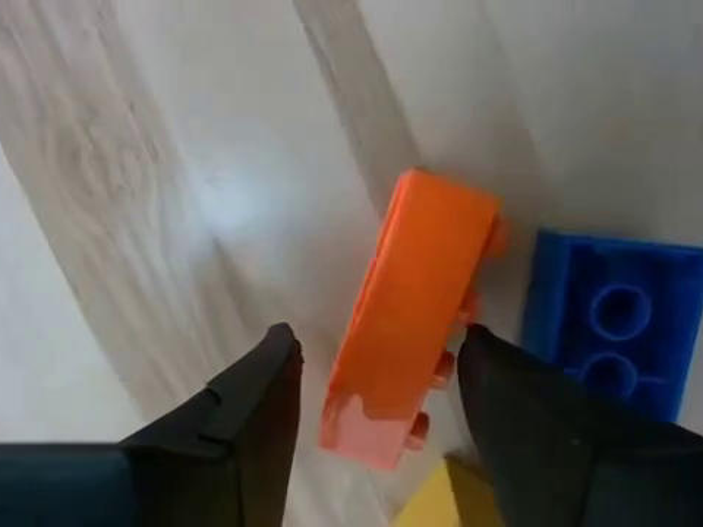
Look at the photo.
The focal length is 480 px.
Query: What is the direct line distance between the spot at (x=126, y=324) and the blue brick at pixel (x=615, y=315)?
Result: 0.125 meters
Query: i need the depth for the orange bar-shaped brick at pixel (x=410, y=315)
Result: 0.103 meters
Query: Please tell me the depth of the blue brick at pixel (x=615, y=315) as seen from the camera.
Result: 0.107 meters
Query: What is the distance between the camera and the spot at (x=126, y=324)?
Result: 0.131 meters
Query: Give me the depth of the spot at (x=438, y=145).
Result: 0.120 meters
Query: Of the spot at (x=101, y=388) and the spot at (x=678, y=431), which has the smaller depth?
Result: the spot at (x=678, y=431)
